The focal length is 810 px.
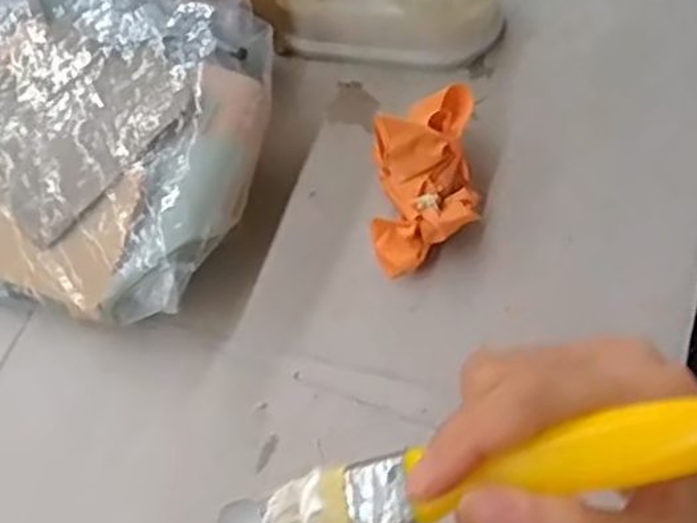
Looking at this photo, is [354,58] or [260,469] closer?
[260,469]

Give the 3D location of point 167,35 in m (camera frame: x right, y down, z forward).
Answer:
(-0.109, -0.137, 0.491)

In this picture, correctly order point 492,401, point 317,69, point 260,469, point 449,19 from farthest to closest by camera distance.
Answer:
point 317,69
point 449,19
point 260,469
point 492,401

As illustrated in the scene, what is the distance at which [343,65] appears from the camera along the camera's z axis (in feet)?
1.79

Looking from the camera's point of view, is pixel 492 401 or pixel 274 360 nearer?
pixel 492 401

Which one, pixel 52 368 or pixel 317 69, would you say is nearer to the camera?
pixel 52 368

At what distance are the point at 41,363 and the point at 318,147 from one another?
0.21 metres

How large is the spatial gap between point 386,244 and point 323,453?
0.12 m

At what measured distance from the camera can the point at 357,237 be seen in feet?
1.57

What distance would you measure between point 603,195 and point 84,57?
0.33 meters

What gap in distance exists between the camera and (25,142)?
48.3 centimetres

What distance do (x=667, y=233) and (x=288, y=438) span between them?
0.792ft

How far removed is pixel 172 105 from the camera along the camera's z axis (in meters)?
0.47

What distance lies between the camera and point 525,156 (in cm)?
49.5

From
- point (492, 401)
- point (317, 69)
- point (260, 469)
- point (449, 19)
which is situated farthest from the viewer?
point (317, 69)

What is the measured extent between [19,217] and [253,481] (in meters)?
0.20

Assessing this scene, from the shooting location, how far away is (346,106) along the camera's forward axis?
531 millimetres

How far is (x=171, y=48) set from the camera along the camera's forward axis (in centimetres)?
48.9

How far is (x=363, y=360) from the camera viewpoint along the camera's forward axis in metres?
0.43

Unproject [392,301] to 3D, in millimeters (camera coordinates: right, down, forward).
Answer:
(25, 22, 455)

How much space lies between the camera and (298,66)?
1.812ft

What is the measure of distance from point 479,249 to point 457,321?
0.164 feet

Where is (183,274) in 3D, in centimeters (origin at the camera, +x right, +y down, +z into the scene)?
(-8.6, 0.7, 42.7)
